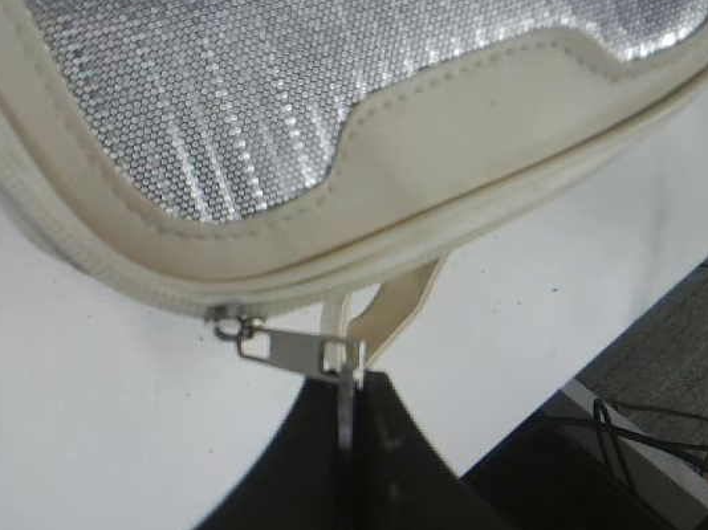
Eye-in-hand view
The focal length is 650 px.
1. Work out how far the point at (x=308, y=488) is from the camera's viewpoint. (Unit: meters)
around 0.081 meters
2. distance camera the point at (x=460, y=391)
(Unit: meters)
around 0.288 meters
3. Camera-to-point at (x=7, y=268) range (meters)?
around 0.240 meters
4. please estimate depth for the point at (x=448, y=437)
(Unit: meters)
around 0.286 meters
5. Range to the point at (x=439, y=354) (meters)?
around 0.285 meters
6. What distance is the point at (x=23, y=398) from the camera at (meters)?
around 0.242 meters
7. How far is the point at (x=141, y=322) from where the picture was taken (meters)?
around 0.252 meters
